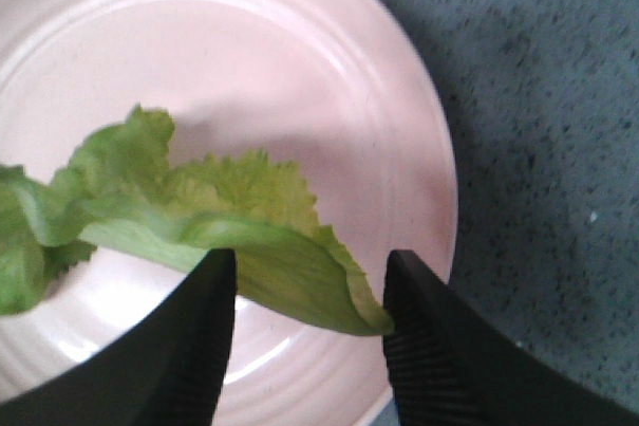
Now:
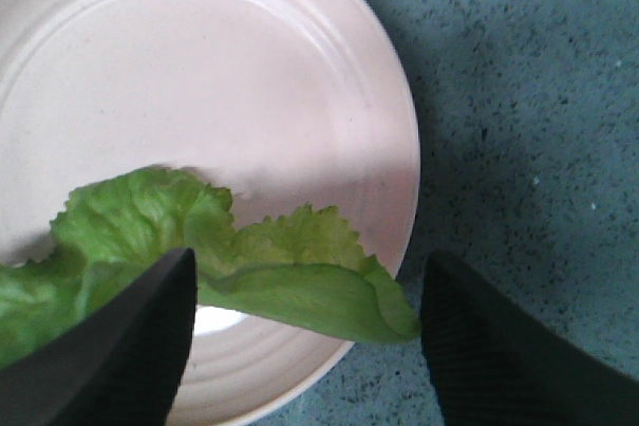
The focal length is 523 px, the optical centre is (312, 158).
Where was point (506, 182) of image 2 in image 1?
[554, 224]
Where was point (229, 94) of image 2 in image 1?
[233, 119]
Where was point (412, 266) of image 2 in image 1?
hidden
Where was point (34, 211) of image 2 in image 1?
hidden
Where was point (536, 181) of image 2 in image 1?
[590, 223]
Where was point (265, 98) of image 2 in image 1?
[273, 124]
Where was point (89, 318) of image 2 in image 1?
on the gripper
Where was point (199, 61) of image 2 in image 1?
[199, 82]
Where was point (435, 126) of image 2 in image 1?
[470, 157]
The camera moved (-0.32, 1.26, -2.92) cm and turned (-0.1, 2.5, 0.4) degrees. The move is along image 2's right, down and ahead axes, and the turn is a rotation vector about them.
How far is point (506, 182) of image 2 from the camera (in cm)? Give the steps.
In image 1: (554, 224)
Lens distortion: small
Corrected for the turn = (554, 224) rotated by (0.1, -2.5, -0.4) degrees = (527, 220)
Disparity in y = 220 - 182 = 38 px
Pixels from centre = 220 - 158 = 62 px
Depth = (focal length · move down - pixels from centre · move ahead) / disparity = (523 · 1.26 - 62 · (-2.92)) / 38 = (658.98 - (-181.04)) / 38 = 840.02 / 38 = 22.1 cm
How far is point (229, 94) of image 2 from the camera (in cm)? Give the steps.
In image 1: (233, 119)
Lens distortion: small
Corrected for the turn = (233, 119) rotated by (0.1, -2.5, -0.4) degrees = (209, 118)
Disparity in y = 118 - 94 = 24 px
Pixels from centre = 118 - 158 = -40 px
Depth = (focal length · move down - pixels from centre · move ahead) / disparity = (523 · 1.26 - (-40) · (-2.92)) / 24 = (658.98 - 116.8) / 24 = 542.18 / 24 = 22.6 cm
